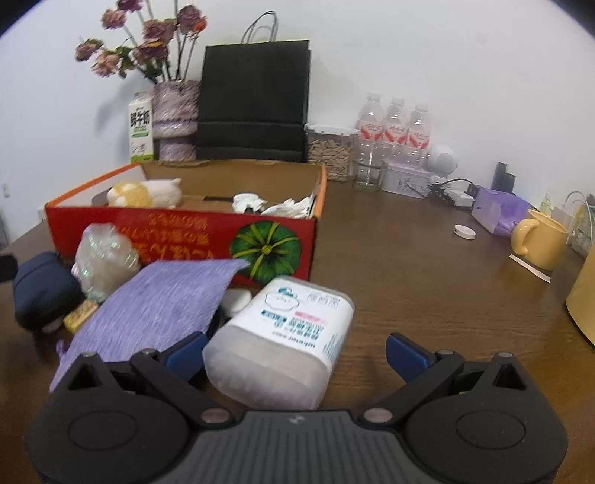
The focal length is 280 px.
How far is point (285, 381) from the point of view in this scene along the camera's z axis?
12.5 cm

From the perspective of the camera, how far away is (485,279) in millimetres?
298

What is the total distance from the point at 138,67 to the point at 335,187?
0.599m

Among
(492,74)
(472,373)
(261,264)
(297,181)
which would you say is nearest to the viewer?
(472,373)

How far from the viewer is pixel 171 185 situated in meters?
0.383

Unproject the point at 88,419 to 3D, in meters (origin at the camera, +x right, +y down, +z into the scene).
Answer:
(-0.050, 0.035, 0.044)

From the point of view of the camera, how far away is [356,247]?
342 millimetres

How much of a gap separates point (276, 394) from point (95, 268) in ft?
0.609

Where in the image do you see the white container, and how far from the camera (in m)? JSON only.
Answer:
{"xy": [283, 340], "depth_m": 0.142}

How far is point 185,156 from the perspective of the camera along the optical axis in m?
0.636

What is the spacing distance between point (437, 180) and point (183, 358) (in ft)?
2.325

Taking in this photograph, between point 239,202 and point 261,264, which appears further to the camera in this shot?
point 239,202

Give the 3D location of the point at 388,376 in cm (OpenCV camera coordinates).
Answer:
(6.3, 7.5, 17.7)

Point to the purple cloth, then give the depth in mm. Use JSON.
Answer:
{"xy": [156, 309], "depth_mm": 148}

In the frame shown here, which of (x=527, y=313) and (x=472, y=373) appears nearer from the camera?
(x=472, y=373)

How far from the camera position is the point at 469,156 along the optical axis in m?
0.629

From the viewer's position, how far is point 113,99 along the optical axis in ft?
2.082

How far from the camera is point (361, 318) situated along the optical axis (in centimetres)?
22.9

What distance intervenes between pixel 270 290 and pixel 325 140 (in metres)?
0.505
